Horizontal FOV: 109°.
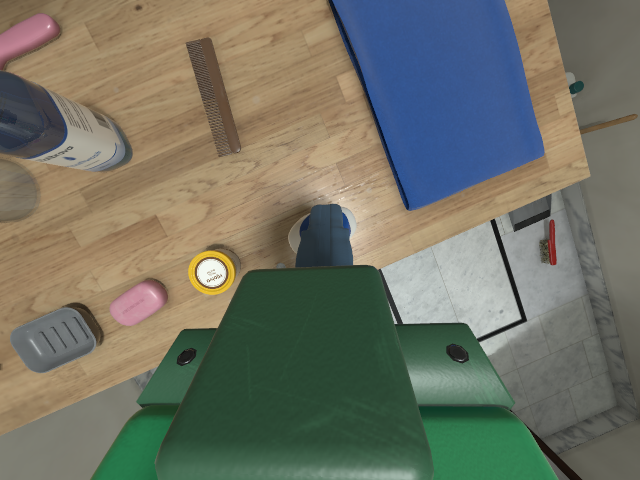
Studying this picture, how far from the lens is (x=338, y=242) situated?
0.117 metres

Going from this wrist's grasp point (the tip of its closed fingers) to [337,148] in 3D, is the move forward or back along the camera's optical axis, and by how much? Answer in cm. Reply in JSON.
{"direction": "forward", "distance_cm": 21.9}

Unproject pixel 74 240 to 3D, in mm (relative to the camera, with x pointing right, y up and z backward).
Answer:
(-413, -1, -382)

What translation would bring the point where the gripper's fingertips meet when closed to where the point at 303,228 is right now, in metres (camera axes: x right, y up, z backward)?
(-0.018, -0.010, -0.010)

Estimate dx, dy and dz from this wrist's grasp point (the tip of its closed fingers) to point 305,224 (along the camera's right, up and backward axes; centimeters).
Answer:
(-1.6, -0.6, -1.2)

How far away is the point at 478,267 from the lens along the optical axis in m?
1.401

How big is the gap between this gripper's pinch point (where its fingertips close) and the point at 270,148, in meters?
0.267

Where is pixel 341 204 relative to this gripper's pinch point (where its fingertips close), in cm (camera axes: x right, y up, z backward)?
(3.3, 4.4, -23.2)

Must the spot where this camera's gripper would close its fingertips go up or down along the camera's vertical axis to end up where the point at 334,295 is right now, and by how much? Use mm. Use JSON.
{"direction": "down", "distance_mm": 29}

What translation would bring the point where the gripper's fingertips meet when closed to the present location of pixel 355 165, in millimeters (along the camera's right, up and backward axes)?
(56, 110, -225)

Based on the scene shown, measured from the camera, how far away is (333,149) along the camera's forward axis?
0.387 m

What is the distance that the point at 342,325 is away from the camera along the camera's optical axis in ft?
0.123

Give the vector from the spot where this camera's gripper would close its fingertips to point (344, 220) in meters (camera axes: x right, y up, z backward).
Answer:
(0.014, -0.004, -0.004)

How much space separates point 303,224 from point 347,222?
0.116 feet

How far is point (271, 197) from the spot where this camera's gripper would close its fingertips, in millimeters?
246

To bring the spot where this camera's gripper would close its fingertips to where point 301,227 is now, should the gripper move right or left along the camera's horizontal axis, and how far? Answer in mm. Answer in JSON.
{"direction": "left", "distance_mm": 20}

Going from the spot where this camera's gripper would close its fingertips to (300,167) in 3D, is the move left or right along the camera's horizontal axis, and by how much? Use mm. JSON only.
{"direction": "left", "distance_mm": 38}

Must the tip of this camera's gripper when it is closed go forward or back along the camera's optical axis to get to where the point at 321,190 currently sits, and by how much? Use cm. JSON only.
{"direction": "forward", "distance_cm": 22.7}
